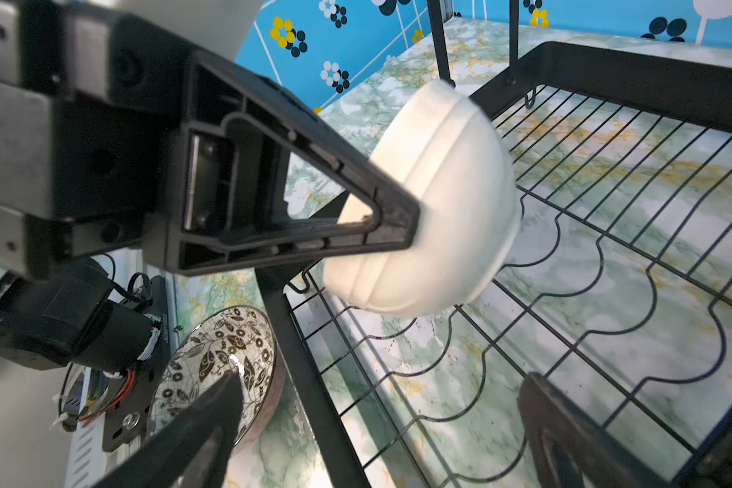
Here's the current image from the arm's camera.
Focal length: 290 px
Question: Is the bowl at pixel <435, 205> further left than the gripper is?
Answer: no

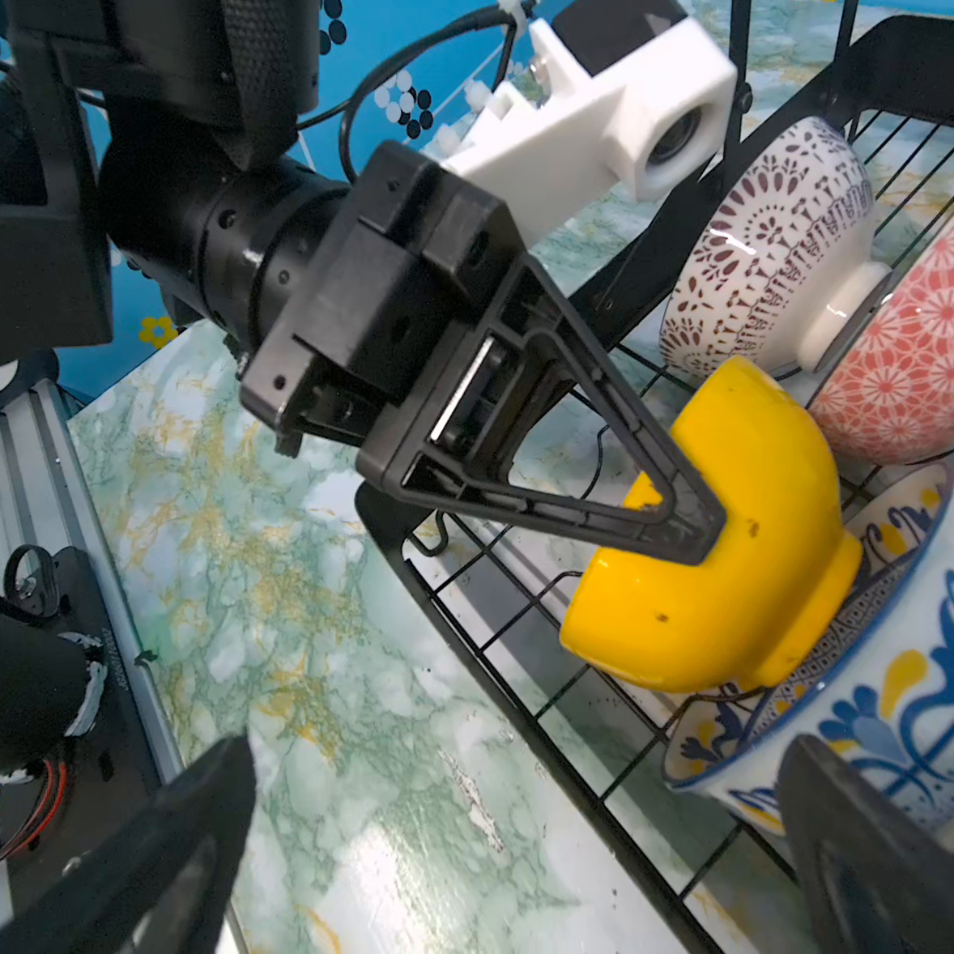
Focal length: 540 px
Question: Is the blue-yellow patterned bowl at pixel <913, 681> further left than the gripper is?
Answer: no

